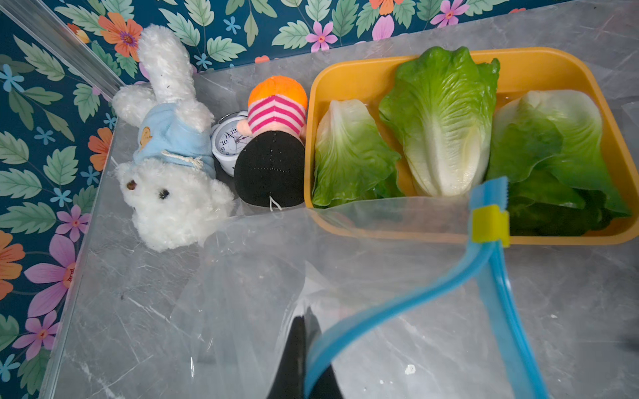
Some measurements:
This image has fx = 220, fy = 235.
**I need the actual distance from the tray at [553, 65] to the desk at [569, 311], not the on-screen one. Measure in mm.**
295 millimetres

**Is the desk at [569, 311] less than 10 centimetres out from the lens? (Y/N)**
N

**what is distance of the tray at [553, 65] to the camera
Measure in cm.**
29.8 centimetres

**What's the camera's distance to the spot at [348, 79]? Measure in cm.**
35.6 centimetres

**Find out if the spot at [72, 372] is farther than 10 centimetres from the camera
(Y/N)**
Y

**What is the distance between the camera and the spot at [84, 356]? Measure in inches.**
12.5 inches

